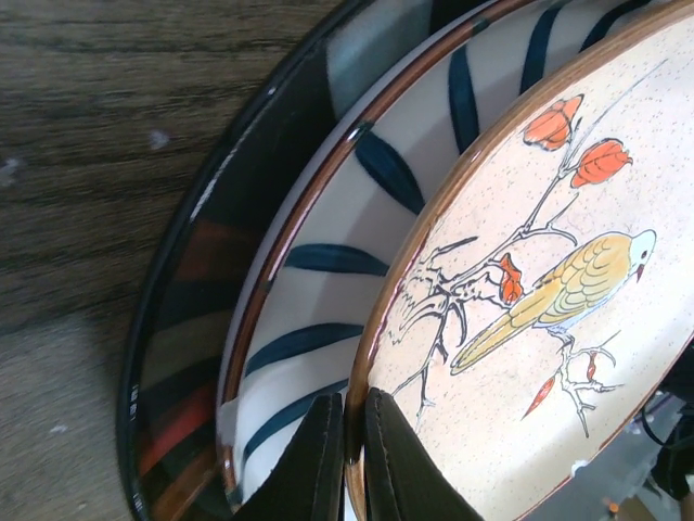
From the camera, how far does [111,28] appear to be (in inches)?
2.93

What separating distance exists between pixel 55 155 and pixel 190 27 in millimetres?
35

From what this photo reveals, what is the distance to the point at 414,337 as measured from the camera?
11.5 cm

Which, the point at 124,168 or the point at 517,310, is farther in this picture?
the point at 517,310

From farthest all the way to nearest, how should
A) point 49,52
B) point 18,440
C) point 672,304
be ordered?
point 672,304
point 18,440
point 49,52

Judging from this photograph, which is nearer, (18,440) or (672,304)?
(18,440)

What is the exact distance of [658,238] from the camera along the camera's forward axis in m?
0.170

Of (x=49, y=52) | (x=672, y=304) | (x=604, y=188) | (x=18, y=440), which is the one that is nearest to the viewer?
(x=49, y=52)

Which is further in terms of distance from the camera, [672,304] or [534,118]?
[672,304]

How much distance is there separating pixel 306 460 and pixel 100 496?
0.289 feet

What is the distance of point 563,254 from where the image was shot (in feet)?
0.468

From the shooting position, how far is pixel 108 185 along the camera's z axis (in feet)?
0.279

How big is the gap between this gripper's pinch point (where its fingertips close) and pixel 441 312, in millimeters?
40

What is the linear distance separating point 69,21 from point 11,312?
0.056 m

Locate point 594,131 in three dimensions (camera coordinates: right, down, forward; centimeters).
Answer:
(6.9, -3.7, 11.9)

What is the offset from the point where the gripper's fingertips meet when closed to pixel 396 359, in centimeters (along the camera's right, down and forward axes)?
(1.1, -0.9, 1.8)

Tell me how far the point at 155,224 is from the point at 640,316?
20.0 centimetres

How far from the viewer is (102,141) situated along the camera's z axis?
8.1 centimetres

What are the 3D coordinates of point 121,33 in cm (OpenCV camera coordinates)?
(-4.1, -4.2, 7.6)

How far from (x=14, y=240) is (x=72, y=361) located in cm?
3.1

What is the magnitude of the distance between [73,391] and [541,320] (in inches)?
5.76

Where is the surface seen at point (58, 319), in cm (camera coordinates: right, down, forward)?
(-6.3, 1.2, 9.0)

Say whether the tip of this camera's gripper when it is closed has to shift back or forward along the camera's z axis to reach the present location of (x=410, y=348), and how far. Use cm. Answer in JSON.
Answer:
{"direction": "forward", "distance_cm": 2.1}

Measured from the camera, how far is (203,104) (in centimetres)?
8.9

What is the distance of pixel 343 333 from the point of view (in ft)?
0.357

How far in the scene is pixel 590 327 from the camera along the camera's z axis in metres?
0.176

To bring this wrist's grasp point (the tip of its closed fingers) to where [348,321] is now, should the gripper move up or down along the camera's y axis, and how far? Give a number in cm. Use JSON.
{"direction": "up", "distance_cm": 2.0}
